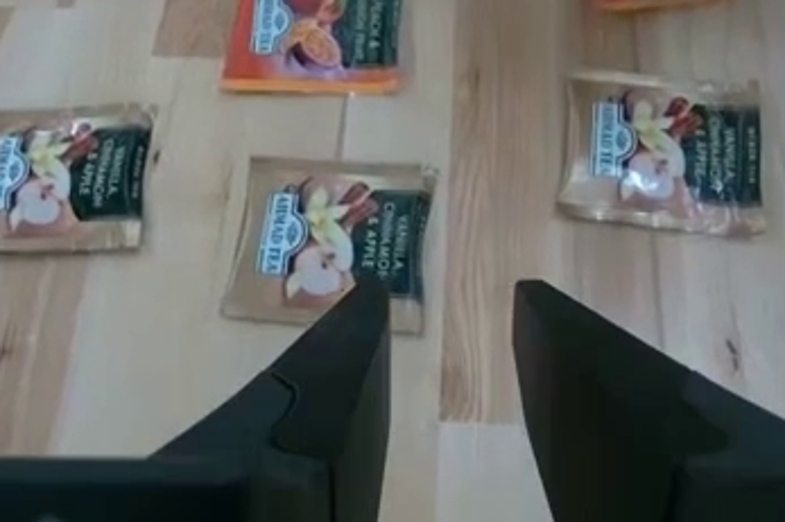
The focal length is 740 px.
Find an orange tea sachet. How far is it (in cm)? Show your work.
Position in the image: (317, 23)
Opposite edges: (234, 29), (399, 29)
Span in the image = 399 - 234 = 165 px
Real span ~ 7.2 cm
Distance from the camera = focal length * real span / span in the image = 740 * 7.2 / 165 = 32.3 cm
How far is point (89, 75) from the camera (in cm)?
32.3
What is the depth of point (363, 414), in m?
0.071
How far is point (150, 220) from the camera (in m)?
0.292
